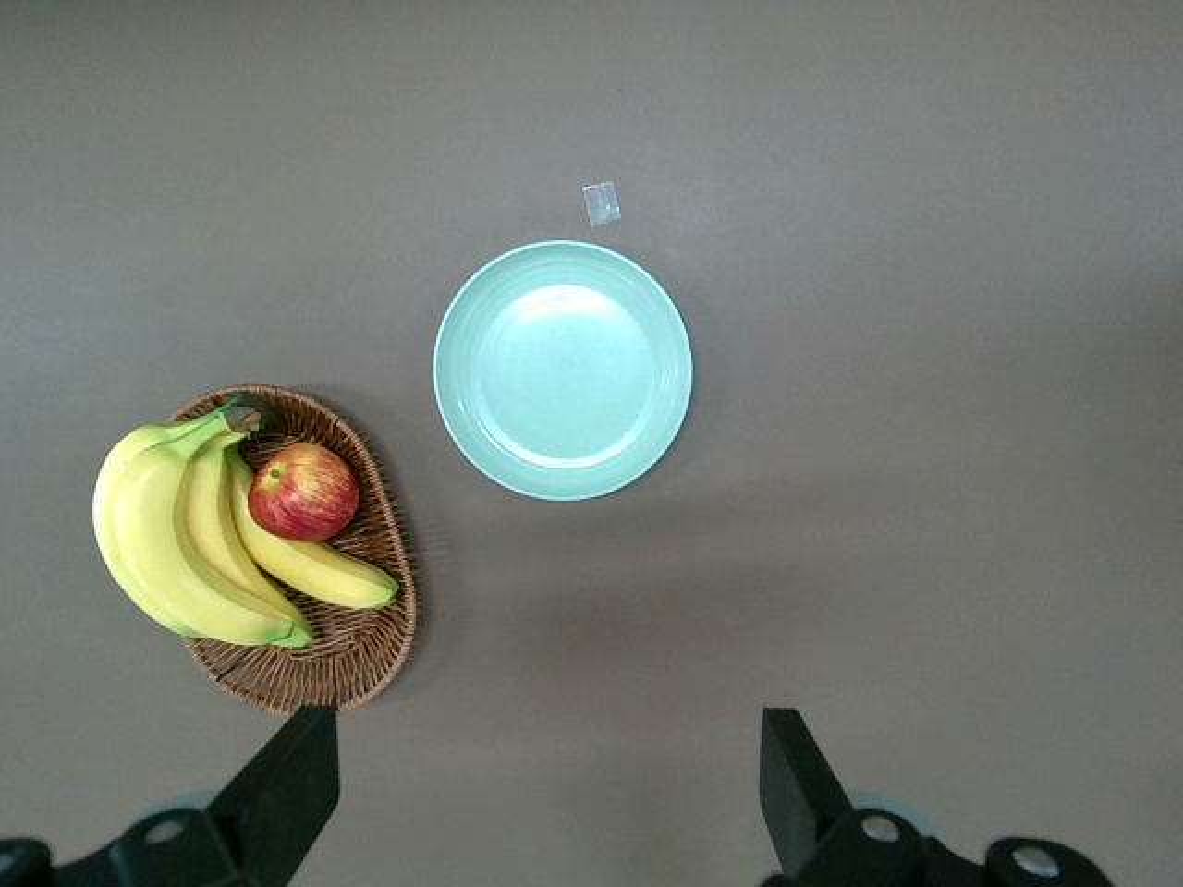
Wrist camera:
Q: Which object has the smaller footprint in reality, the plate at 564,370 or the red-yellow apple?
A: The red-yellow apple.
Q: In the photo, is the plate at 564,370 right or left of the wicker basket at 355,655?
A: Right.
Q: Across the image, toward the red-yellow apple, which way does the plate at 564,370 need to go? Left or right?
A: Left.
Q: Does the plate at 564,370 need to move down or up in the image so that it reaches the wicker basket at 355,655?
A: Down.
Q: The red-yellow apple remains still. In the picture, must the wicker basket at 355,655 travel down or up to get to it?
A: Up.
